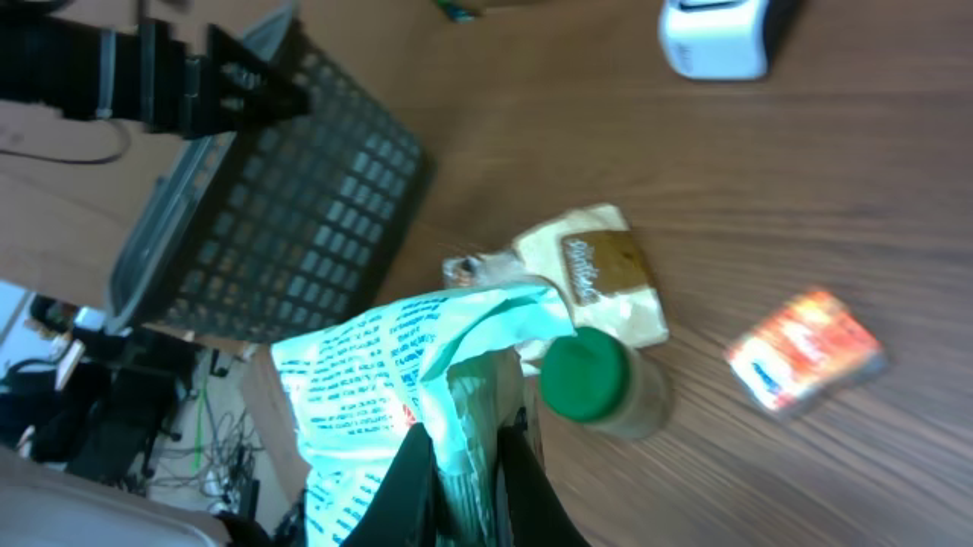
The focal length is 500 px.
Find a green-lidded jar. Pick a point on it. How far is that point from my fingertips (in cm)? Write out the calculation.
Where the fingertips would meet: at (481, 452), depth ≈ 9.5 cm
Green-lidded jar: at (602, 386), depth ≈ 32.5 cm
Ahead = object depth − fingertip depth = 32.5 − 9.5 = 23.0 cm
Right of the fingertips ≈ 8.0 cm
Down from the fingertips ≈ 4.1 cm
Total distance = √(ahead² + right² + down²) = √(23.0² + 8.0² + 4.1²) = 24.7 cm
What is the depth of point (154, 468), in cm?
312.0
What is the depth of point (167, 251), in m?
0.519
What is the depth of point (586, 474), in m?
0.397
